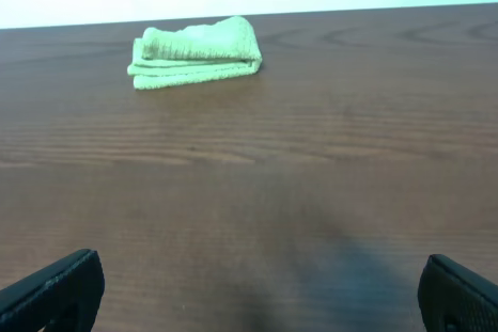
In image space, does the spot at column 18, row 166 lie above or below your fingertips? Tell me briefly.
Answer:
In the photo, the spot at column 18, row 166 is above the fingertips.
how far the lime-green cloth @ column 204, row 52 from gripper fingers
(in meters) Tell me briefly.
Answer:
The lime-green cloth sits 0.362 metres from the gripper's fingertips.
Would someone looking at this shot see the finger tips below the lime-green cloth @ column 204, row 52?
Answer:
Yes.
